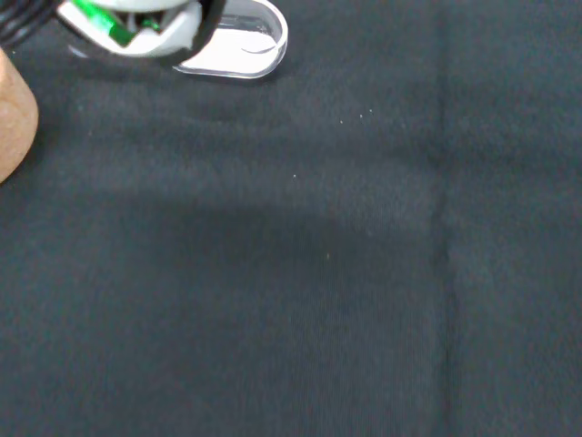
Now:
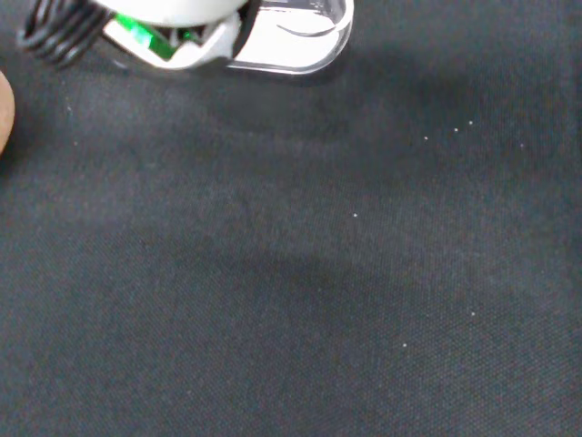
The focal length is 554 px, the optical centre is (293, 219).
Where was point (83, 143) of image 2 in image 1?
[95, 133]
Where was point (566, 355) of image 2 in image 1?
[426, 254]
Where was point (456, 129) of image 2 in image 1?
[361, 115]
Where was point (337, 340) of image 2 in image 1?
[286, 255]
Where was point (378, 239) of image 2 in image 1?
[310, 191]
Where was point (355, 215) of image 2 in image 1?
[294, 176]
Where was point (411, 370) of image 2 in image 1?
[332, 270]
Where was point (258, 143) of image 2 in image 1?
[225, 129]
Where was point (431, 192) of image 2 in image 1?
[344, 159]
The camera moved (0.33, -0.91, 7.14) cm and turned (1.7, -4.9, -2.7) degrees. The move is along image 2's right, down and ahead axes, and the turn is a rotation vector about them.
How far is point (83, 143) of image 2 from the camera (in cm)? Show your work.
In image 1: (95, 133)
Lens distortion: small
Corrected for the turn = (95, 133) rotated by (-1.7, 4.9, 2.7) degrees = (151, 144)
Shift in x = 151 − 83 = 68 px
Pixels from centre = 151 − 293 = -142 px
Depth = (focal length × move right − pixels from centre × move ahead) / shift = (554 × 0.33 − (-142) × 7.14) / 68 = (182.82 − (-1013.88)) / 68 = 1196.7 / 68 = 17.6 cm
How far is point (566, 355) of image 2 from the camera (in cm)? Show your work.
In image 1: (426, 254)
Lens distortion: small
Corrected for the turn = (426, 254) rotated by (-1.7, 4.9, 2.7) degrees = (475, 279)
Shift in x = 475 − 566 = -91 px
Pixels from centre = 475 − 293 = 182 px
Depth = (focal length × move right − pixels from centre × move ahead) / shift = (554 × 0.33 − 182 × 7.14) / (-91) = (182.82 − 1299.48) / (-91) = -1116.66 / (-91) = 12.3 cm
